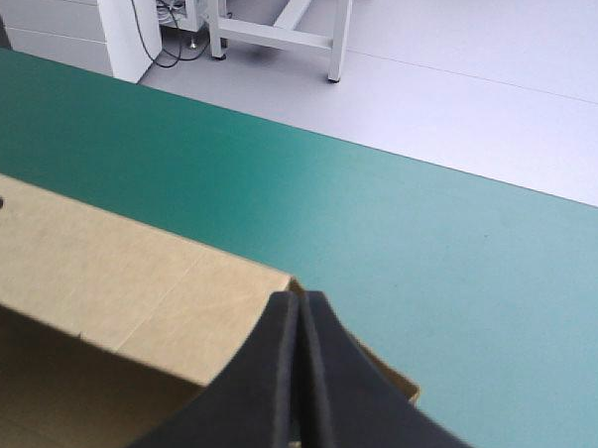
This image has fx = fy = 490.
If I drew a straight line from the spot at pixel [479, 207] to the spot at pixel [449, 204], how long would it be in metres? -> It's about 0.04 m.
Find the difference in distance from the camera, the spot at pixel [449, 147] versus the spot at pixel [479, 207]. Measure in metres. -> 1.32 m, approximately.
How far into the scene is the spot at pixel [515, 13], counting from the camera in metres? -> The camera is 2.74 m from the spot at pixel [515, 13].
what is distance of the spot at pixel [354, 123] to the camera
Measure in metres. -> That's 2.01 m.
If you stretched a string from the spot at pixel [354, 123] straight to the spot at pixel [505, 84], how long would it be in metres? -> I'd say 0.80 m.
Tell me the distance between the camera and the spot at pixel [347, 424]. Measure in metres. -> It's about 0.07 m away.
